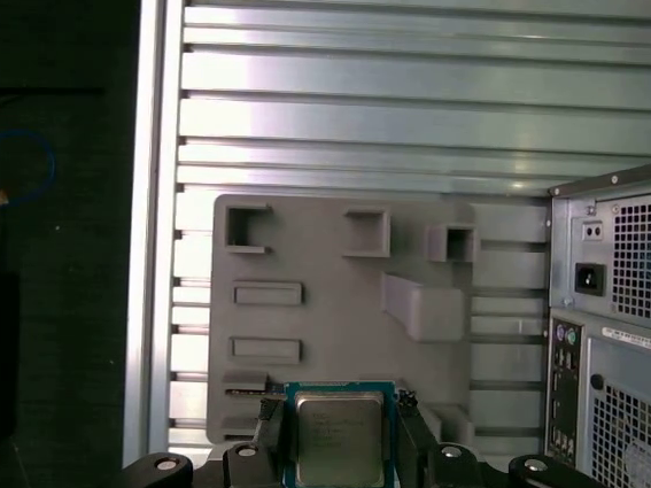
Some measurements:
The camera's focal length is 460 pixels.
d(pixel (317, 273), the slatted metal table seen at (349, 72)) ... 17.3 cm
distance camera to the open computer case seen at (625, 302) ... 31.4 cm
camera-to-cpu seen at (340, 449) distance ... 15.0 cm
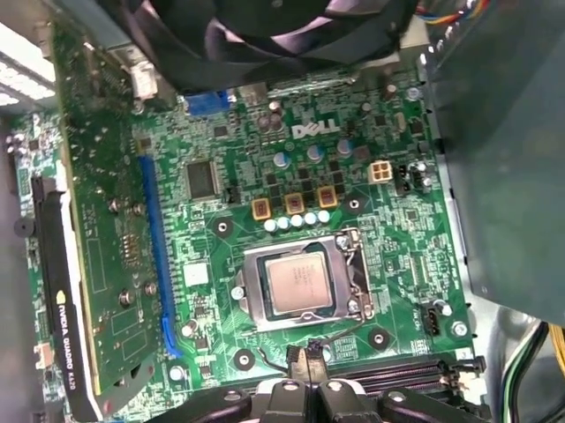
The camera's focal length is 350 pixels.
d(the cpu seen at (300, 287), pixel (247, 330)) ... 3.9 cm
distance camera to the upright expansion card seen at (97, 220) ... 14.2 cm
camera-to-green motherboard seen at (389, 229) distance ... 19.4 cm
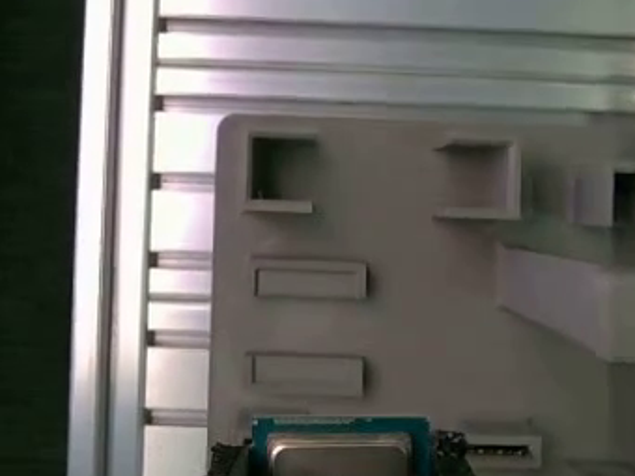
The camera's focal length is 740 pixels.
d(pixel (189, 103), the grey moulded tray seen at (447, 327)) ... 17.3 cm
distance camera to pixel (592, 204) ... 34.9 cm
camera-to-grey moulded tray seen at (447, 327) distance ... 37.6 cm
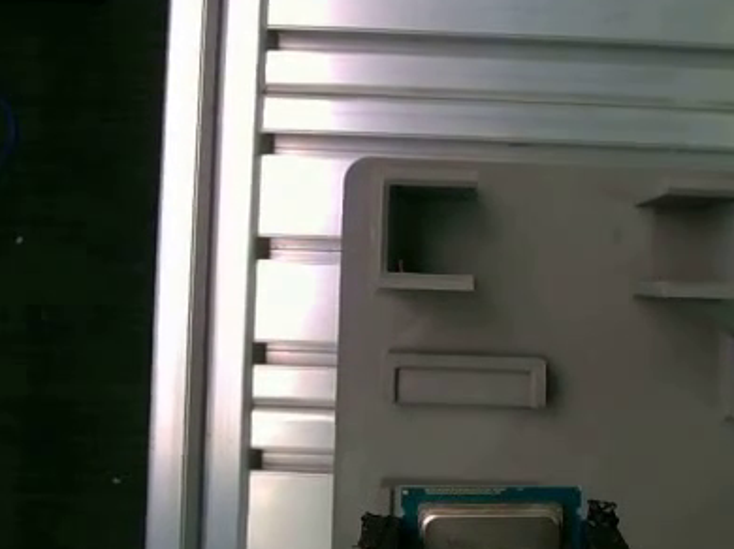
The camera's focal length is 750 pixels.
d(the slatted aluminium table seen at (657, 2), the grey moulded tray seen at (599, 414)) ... 15.9 cm
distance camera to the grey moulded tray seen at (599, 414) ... 26.9 cm
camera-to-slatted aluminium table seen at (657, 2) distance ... 27.3 cm
